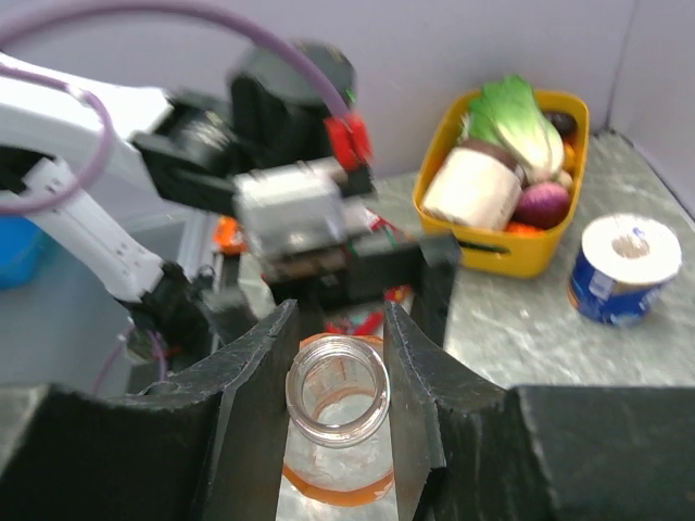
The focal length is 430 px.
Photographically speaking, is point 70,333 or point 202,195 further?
point 70,333

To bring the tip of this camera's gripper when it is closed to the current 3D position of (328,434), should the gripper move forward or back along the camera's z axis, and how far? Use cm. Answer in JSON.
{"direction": "back", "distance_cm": 2.4}

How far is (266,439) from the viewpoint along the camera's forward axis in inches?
3.79

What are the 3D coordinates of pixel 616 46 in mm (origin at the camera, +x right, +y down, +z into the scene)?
(423, -344, 685)

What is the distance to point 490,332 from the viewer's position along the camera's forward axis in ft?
1.909

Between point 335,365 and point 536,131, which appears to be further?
point 536,131

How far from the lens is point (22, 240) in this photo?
2.667 feet

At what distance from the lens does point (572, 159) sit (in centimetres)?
62.7

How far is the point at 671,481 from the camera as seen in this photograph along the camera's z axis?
2.9cm

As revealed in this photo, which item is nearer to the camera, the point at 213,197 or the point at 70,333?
the point at 213,197

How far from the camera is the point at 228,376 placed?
82 millimetres

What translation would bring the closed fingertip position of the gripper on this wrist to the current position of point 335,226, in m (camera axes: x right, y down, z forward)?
(-0.003, -0.032, 0.031)

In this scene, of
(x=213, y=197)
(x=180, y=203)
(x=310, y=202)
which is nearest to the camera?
(x=310, y=202)

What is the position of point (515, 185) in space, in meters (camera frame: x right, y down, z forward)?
(0.210, -0.096, 0.559)

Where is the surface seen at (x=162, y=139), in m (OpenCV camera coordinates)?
(-0.129, -0.079, 0.284)

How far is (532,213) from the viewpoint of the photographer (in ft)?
1.886

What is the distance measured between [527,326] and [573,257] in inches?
5.45

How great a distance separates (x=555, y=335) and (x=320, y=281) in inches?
16.91

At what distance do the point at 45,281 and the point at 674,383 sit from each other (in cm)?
104.6

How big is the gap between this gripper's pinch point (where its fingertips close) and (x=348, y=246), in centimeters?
8.1

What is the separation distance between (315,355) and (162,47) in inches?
25.88

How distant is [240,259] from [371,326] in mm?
294

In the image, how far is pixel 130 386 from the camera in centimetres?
64.0

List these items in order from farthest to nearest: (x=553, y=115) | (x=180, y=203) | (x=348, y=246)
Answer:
(x=553, y=115) → (x=180, y=203) → (x=348, y=246)

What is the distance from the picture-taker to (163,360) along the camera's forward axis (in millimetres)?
635

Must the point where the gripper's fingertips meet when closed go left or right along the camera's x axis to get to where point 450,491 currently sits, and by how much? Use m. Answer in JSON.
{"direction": "right", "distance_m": 0.018}

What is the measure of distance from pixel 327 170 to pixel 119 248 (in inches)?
17.55
